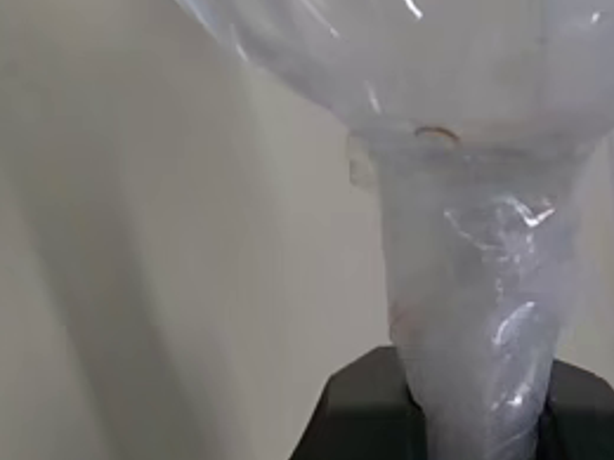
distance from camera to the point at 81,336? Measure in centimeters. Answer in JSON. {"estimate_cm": 10.6}
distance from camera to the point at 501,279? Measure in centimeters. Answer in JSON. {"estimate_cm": 6.9}
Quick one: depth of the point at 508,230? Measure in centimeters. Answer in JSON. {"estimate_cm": 6.9}
